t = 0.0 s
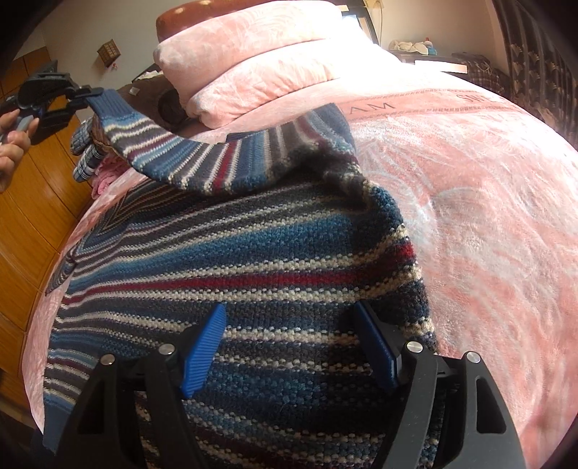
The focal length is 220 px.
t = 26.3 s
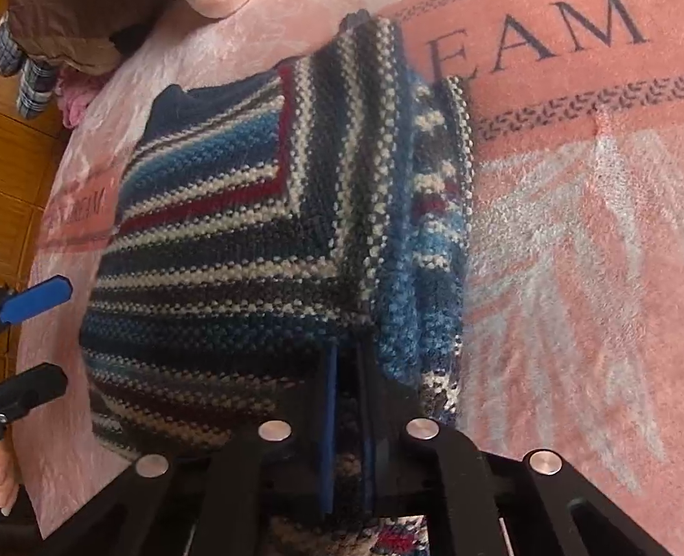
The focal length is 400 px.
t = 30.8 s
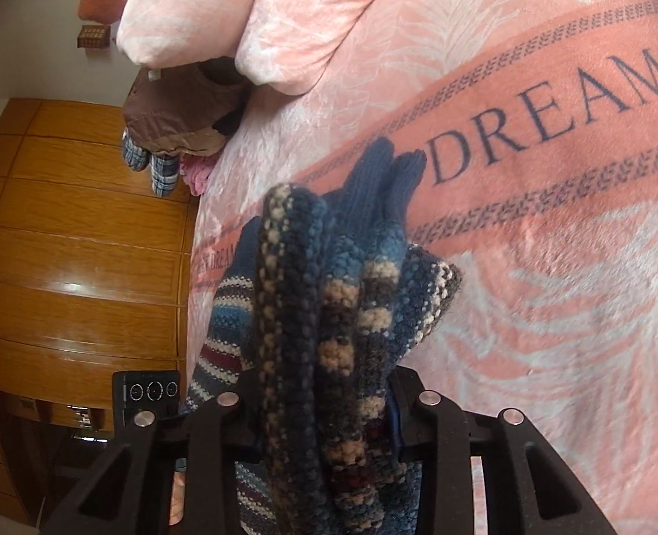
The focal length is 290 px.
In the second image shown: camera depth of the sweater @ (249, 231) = 16cm
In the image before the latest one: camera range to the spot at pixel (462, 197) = 15cm
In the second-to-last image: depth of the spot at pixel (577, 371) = 12cm
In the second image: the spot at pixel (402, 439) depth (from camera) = 8cm
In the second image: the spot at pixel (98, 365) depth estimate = 20cm
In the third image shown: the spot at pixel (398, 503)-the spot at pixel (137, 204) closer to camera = the spot at pixel (398, 503)
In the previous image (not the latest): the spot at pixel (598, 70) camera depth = 13cm
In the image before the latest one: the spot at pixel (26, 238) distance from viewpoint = 150cm
